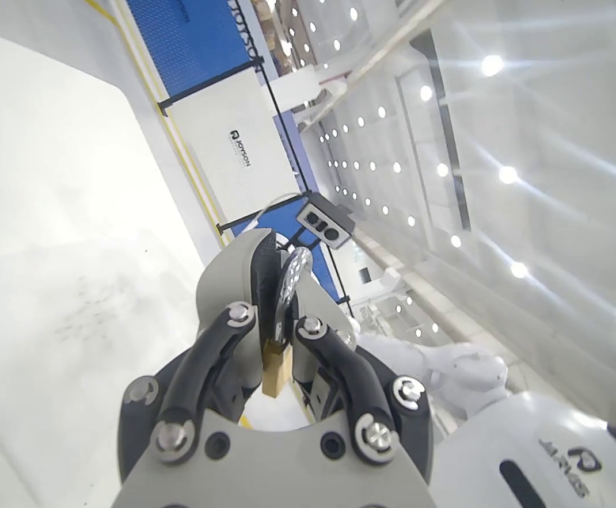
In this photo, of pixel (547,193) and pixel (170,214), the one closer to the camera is pixel (170,214).
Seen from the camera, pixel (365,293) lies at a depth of 749.2 cm.
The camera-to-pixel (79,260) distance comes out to 29.7 cm.
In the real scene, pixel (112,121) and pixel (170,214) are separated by 20.8 cm, point to point.
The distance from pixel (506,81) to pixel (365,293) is 512.9 cm.
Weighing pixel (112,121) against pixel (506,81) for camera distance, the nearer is pixel (112,121).
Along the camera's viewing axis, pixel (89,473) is 22.2 cm out.
